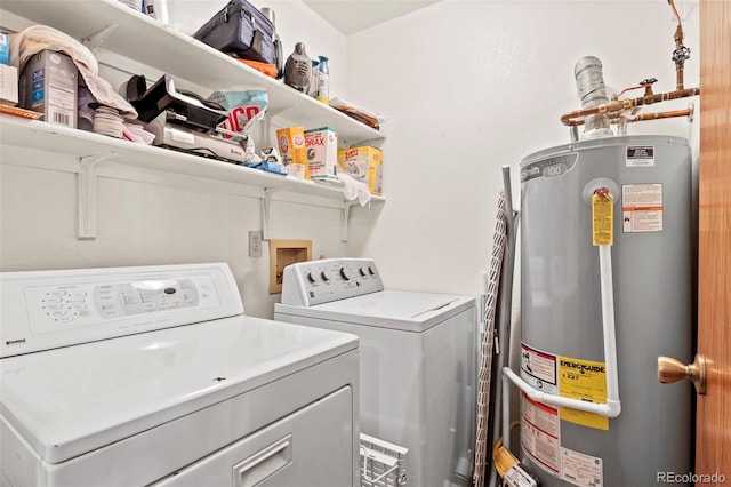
How long is the bottle on shelf @ (323,81), as best you can tell? Tell me briefly.
Looks like 0.21 meters.
Camera-wise, the copper pipe @ (625,105) or the bottle on shelf @ (323,81), which is closer? Tell me briefly.
Pretty sure it's the copper pipe.
Determine whether the bottle on shelf @ (323,81) is wider than 0.09 meters. Yes or no?
No.
